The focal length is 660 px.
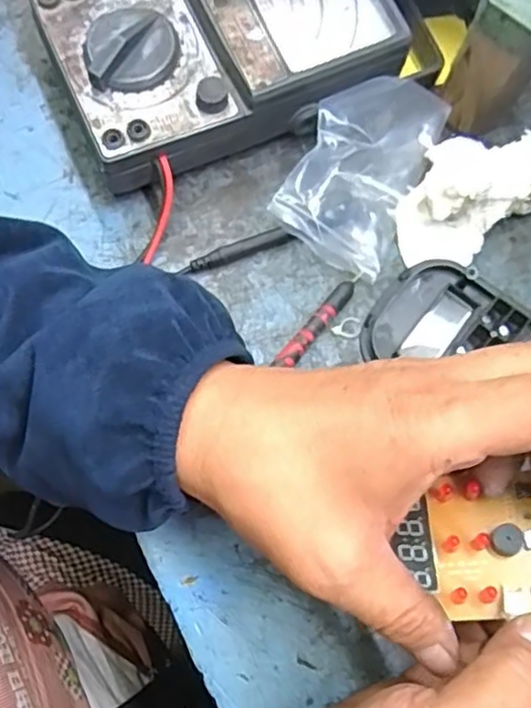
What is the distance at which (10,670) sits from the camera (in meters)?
0.302

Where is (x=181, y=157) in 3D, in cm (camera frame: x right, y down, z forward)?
(-4.5, -9.7, 35.0)

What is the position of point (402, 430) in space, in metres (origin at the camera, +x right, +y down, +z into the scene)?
(0.044, 0.026, 0.218)

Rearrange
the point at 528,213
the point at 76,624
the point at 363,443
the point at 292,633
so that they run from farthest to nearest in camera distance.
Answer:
the point at 76,624 → the point at 528,213 → the point at 292,633 → the point at 363,443

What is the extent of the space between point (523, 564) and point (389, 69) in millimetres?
249

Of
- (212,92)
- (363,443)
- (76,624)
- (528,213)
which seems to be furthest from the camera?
(76,624)

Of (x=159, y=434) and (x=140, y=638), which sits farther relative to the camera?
(x=140, y=638)

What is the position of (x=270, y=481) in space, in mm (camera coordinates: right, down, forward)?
(1, 45, 226)

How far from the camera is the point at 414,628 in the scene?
23.1cm

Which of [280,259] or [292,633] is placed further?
[280,259]

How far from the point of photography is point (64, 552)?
0.513 meters

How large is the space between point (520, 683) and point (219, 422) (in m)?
0.136

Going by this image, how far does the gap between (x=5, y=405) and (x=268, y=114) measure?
199mm

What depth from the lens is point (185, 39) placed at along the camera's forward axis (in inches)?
13.98

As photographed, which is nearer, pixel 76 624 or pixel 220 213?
pixel 220 213

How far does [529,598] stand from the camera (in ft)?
0.851

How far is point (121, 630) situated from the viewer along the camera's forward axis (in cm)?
49.7

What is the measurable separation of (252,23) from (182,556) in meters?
0.263

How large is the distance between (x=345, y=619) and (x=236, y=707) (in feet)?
0.213

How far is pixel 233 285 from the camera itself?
0.354 meters

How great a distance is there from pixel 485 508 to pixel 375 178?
0.583 feet

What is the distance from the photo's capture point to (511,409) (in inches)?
8.52

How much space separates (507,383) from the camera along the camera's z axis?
224mm
